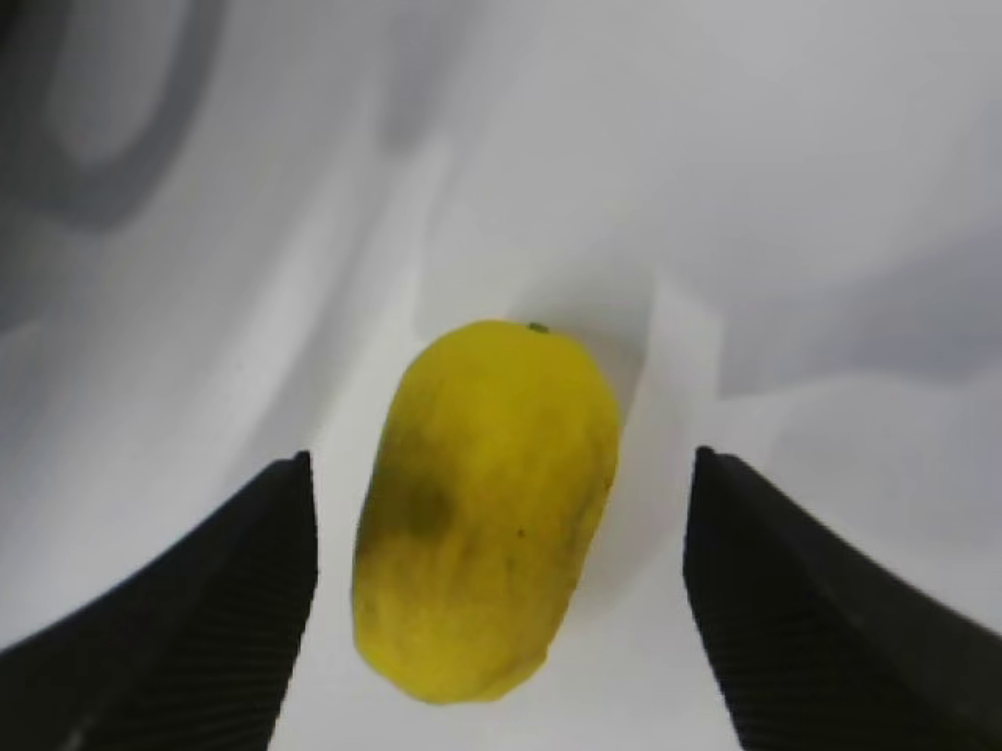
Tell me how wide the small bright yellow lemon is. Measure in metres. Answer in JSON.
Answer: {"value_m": 0.037}
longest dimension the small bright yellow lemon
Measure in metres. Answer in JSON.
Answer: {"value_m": 0.062}
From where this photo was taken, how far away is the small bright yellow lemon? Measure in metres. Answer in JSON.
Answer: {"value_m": 0.112}
